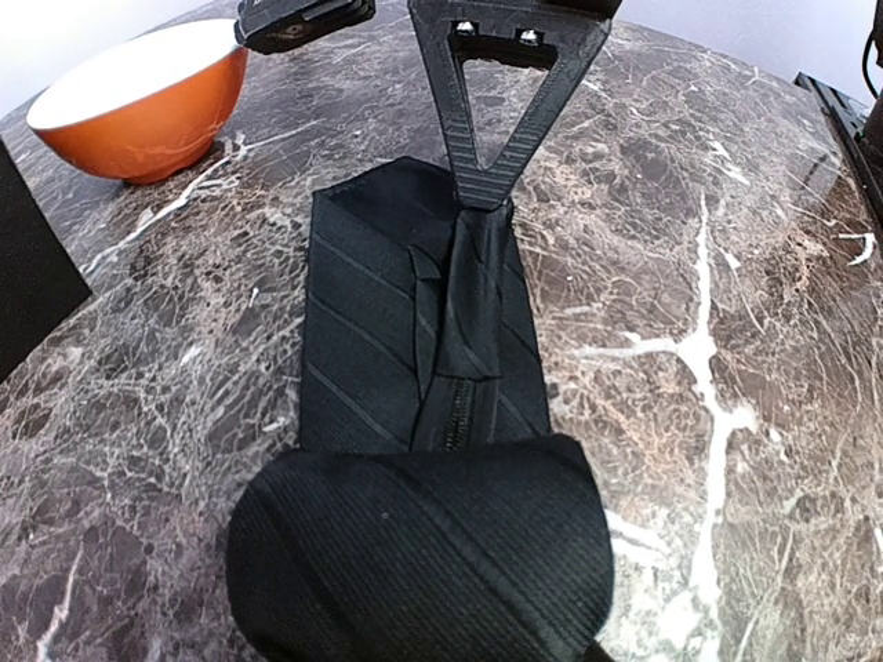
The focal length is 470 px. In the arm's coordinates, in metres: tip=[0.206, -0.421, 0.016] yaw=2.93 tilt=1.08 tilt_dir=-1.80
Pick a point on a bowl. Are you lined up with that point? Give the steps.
Bowl: pixel (142, 109)
Where the gripper would land if lowered vertically: (440, 588)
Offset right in the image ≈ -0.112 m
Offset up in the image ≈ 0.142 m
Image right, in the arm's axes = (cos(yaw), sin(yaw)) = (cos(2.93), sin(2.93)) = (-0.978, 0.210)
Image up, in the arm's axes = (-sin(yaw), cos(yaw)) = (-0.210, -0.978)
Move = offset right × image right + offset up × image up = -0.112 × (-0.978, 0.210) + 0.142 × (-0.210, -0.978) = (0.080, -0.162) m
Target = tip + move = (0.206, -0.421) + (0.080, -0.162) = (0.286, -0.583) m
Distance to move = √(0.080² + (-0.162)²) = 0.181 m
Lined up (within 0.02 m)? 0.181 ≥ 0.02, so no
